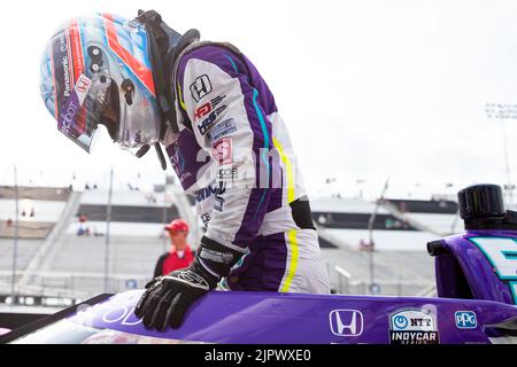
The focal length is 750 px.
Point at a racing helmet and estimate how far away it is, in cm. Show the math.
Position in the image: (101, 82)
Endpoints: (75, 18), (130, 148)
Size in the image = √((130 − 75)² + (148 − 18)²) = 141 px
Real size ≈ 30.8 cm
Distance from the camera = focal length × real size ÷ size in the image = 750 × 30.8 ÷ 141 = 163.8 cm
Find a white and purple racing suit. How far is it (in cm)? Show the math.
Position in the image: (244, 171)
Endpoints: (193, 45), (290, 290)
Size in the image = √((290 − 193)² + (290 − 45)²) = 264 px
Real size ≈ 52.1 cm
Distance from the camera = focal length × real size ÷ size in the image = 750 × 52.1 ÷ 264 = 148.0 cm
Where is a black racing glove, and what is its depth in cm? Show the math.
Position in the image: (185, 286)
Endpoints: (144, 320), (229, 248)
Size in the image = √((229 − 144)² + (320 − 248)²) = 111 px
Real size ≈ 20.0 cm
Distance from the camera = focal length × real size ÷ size in the image = 750 × 20.0 ÷ 111 = 135.1 cm
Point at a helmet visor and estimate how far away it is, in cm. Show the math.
Position in the image: (90, 110)
Endpoints: (74, 141), (108, 76)
Size in the image = √((108 − 74)² + (141 − 76)²) = 73 px
Real size ≈ 16.5 cm
Distance from the camera = focal length × real size ÷ size in the image = 750 × 16.5 ÷ 73 = 169.5 cm
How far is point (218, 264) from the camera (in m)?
1.389
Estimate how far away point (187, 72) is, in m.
1.480
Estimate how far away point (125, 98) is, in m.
1.633
